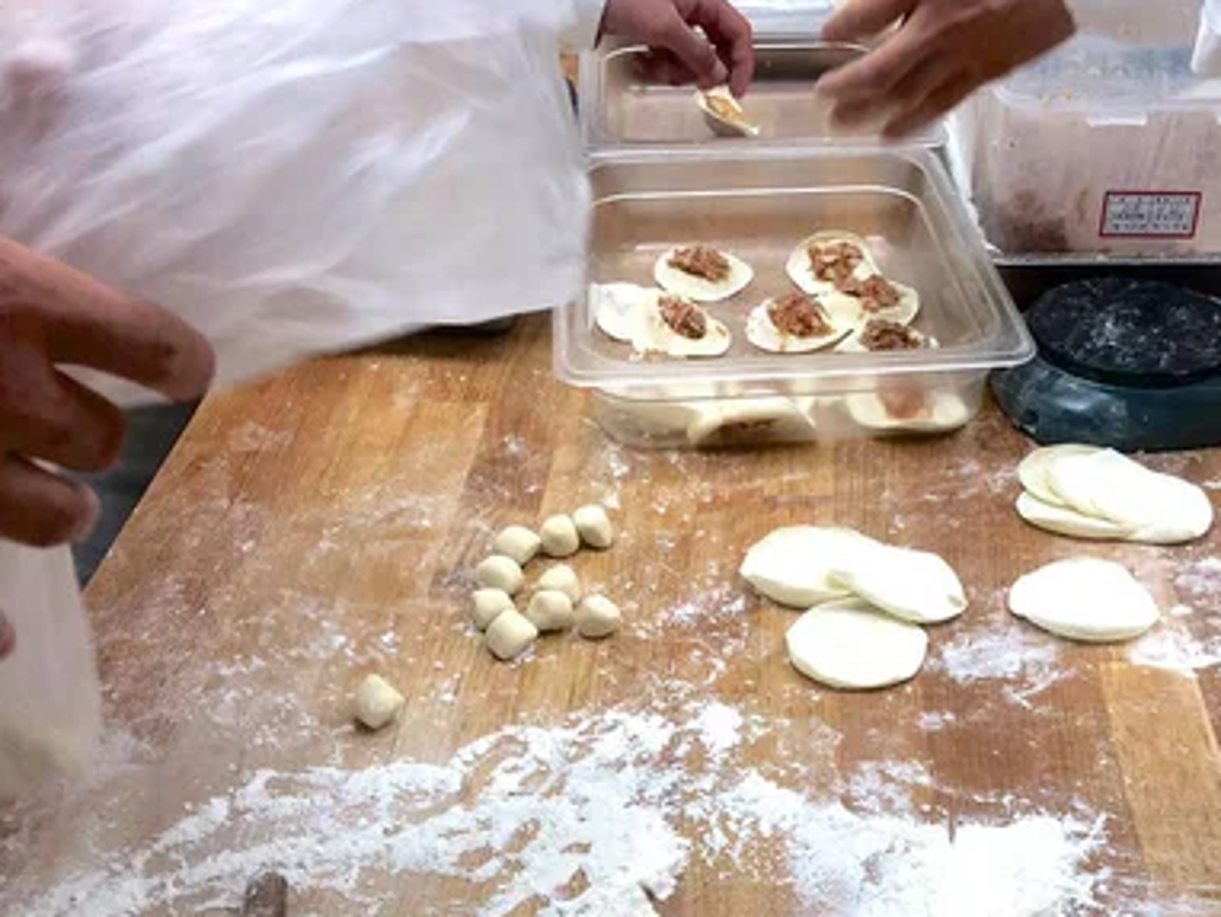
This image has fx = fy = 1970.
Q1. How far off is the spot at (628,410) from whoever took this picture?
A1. 1.093 metres

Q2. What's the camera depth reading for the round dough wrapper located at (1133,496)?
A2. 1.056 metres

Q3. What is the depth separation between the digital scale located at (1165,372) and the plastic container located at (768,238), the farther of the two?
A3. 0.209 metres

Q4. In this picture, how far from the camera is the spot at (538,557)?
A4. 1.018 metres

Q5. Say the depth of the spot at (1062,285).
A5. 1.172 metres

